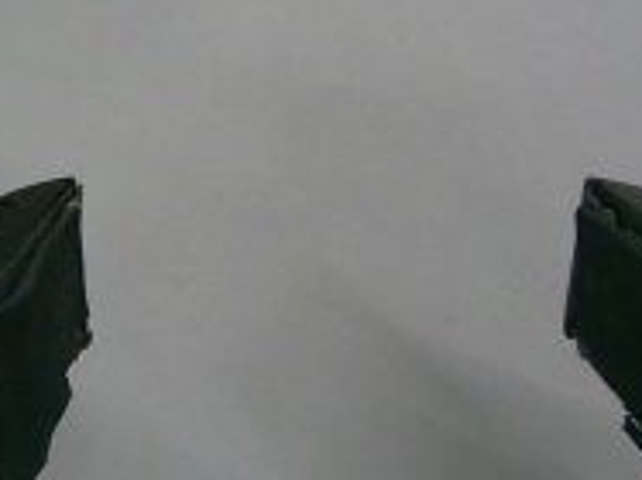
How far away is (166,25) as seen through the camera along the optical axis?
18.4 centimetres

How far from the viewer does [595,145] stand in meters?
0.16

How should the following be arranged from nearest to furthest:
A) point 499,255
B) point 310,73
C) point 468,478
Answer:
point 468,478, point 499,255, point 310,73

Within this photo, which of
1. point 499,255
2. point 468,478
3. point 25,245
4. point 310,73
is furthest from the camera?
point 310,73

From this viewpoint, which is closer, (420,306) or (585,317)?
(585,317)

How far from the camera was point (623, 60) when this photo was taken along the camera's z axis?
0.17 metres

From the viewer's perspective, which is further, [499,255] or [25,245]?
[499,255]

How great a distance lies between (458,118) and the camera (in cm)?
16.4

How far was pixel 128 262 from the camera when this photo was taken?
148 mm

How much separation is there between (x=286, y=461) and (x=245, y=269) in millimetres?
38

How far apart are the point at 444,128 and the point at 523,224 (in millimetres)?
28

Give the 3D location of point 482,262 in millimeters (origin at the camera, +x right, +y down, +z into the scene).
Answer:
(30, 4, 146)

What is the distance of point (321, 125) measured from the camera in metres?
0.17

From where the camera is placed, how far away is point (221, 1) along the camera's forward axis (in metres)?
0.19

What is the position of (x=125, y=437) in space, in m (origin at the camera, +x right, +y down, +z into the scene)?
(-0.034, 0.034, 0.131)

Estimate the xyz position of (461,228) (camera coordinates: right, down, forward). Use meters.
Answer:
(0.027, -0.003, 0.150)

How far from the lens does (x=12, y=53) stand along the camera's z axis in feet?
0.59

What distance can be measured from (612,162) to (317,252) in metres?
0.06

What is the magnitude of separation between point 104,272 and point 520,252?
3.21 inches

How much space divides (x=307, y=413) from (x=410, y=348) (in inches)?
0.87

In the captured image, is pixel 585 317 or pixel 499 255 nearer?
pixel 585 317

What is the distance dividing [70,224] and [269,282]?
61mm

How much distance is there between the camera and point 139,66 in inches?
6.94
